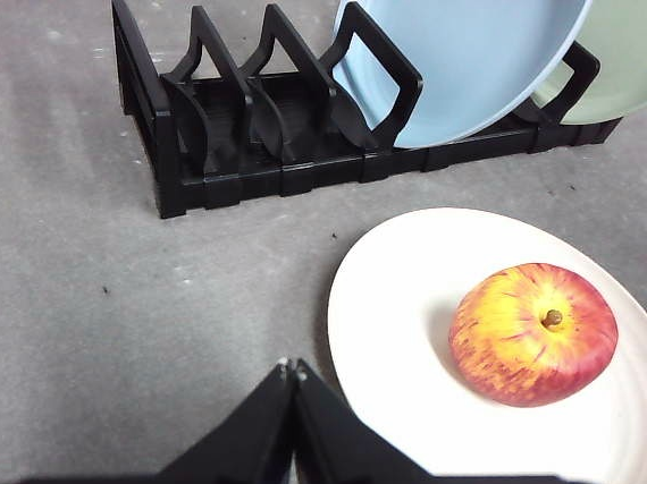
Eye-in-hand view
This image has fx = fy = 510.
1. How far does the apple at (534, 333) lie from the point of view of this shot? Tell me briefly.
24.2 cm from the camera.
2. With the gripper opened to 4 cm, will the apple at (534, 333) fit between the fingers? Answer yes or no.
No
3. Can you tell how far the plate at (409, 329) is from the camera? Tell me briefly.
It's about 30.2 cm away.
